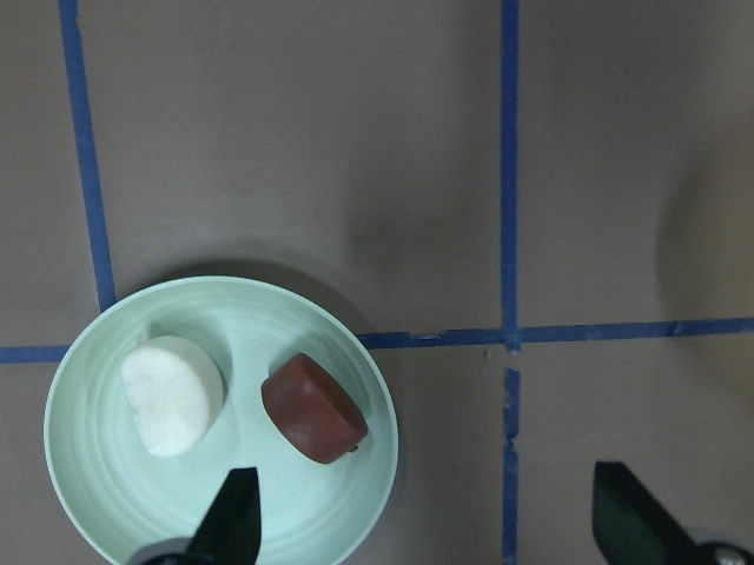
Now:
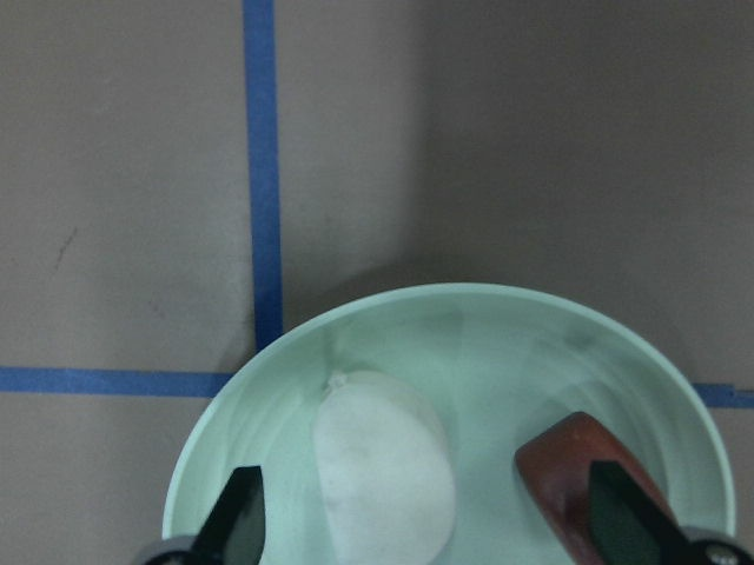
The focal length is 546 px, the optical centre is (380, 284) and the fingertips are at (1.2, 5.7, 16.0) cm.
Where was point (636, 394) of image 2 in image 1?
[335, 340]
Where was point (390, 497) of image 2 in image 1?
[166, 403]
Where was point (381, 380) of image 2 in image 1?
[170, 339]
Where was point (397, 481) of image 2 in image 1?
[169, 393]
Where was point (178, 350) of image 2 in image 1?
[54, 332]
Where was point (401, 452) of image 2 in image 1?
[170, 376]
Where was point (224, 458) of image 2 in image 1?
[85, 396]
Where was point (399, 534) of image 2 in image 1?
[174, 425]
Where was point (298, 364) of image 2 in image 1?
[123, 333]
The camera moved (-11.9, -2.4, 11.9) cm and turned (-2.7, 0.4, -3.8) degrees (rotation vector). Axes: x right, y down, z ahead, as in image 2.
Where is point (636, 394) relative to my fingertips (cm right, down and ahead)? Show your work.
In image 1: (335, 340)
Lens distortion: small
Corrected for the turn = (335, 340) rotated by (2.7, -0.4, 3.8) degrees = (329, 311)
Parallax in x = 329 - 636 = -307 px
Pixels from centre = 329 - 380 = -51 px
Depth = (focal length * move right - pixels from centre * move ahead) / parallax = (546 * (-11.9) - (-51) * 11.9) / (-307) = (-6497.4 - (-606.9)) / (-307) = -5890.5 / (-307) = 19.2 cm
Right of the camera = (x - centre x) * depth / focal length = (636 - 380) * 19.2 / 546 = 9.0 cm
Down from the camera = (y - centre y) * depth / focal length = (394 - 284) * 19.2 / 546 = 3.9 cm
Offset = (right, down, depth) - fingertips = (9.0, 3.9, 19.2) - (1.2, 5.7, 16.0) = (7.8, -1.8, 3.2) cm
If I closed now, would that point be between the fingertips? no
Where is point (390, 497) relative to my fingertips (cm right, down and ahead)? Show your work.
In image 1: (166, 403)
Lens distortion: small
Corrected for the turn = (166, 403) rotated by (2.7, -0.4, 3.8) degrees = (157, 362)
Parallax in x = 157 - 390 = -233 px
Pixels from centre = 157 - 380 = -223 px
Depth = (focal length * move right - pixels from centre * move ahead) / parallax = (546 * (-11.9) - (-223) * 11.9) / (-233) = (-6497.4 - (-2653.7)) / (-233) = -3843.7 / (-233) = 16.5 cm
Right of the camera = (x - centre x) * depth / focal length = (390 - 380) * 16.5 / 546 = 0.3 cm
Down from the camera = (y - centre y) * depth / focal length = (497 - 284) * 16.5 / 546 = 6.4 cm
Offset = (right, down, depth) - fingertips = (0.3, 6.4, 16.5) - (1.2, 5.7, 16.0) = (-0.9, 0.7, 0.5) cm
If I closed now, would that point be between the fingertips? yes
